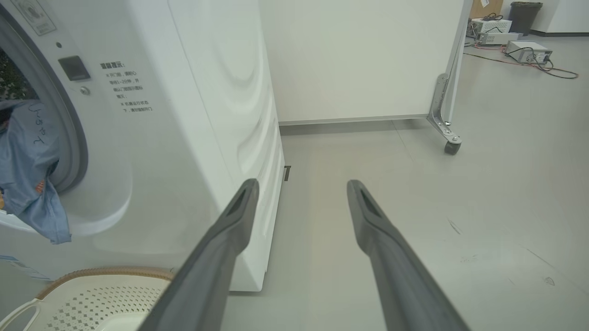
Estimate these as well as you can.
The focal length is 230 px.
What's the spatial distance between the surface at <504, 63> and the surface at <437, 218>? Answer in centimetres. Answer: About 167.4 centimetres apart.
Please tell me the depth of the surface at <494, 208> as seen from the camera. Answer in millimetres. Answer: It's about 578 millimetres away.
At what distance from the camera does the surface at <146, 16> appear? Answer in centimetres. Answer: Somewhere near 17.2 centimetres.
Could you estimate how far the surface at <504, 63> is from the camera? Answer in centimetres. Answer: 151.0 centimetres or so.
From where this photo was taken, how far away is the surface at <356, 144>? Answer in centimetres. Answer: Roughly 88.1 centimetres.
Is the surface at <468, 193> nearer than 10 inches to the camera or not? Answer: no
